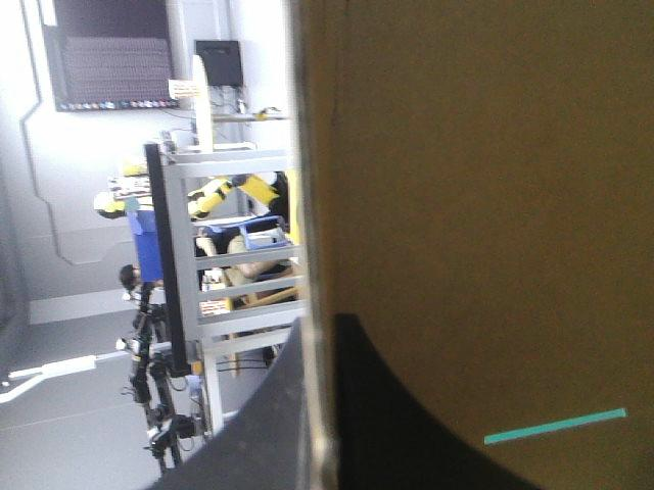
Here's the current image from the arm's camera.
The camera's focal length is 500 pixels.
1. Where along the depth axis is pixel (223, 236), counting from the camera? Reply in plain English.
I'd estimate 3.39 meters.
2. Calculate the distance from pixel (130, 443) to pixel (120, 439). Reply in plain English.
I get 0.08 meters.
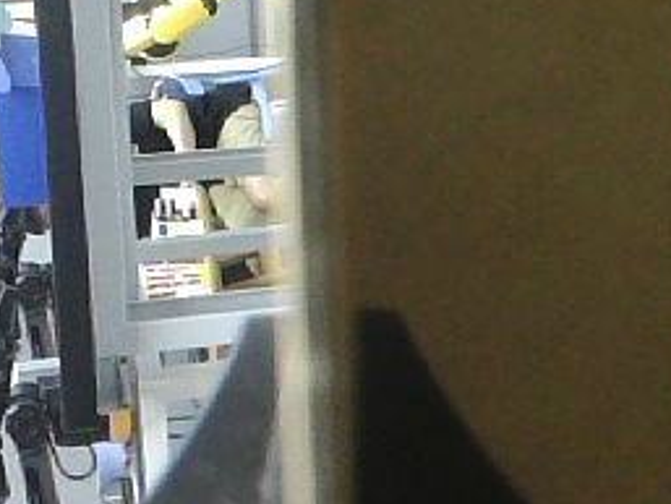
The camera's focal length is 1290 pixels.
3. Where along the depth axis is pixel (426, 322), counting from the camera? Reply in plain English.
I'd estimate 0.14 meters.
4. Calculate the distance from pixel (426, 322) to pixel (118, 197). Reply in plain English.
I get 1.52 meters.
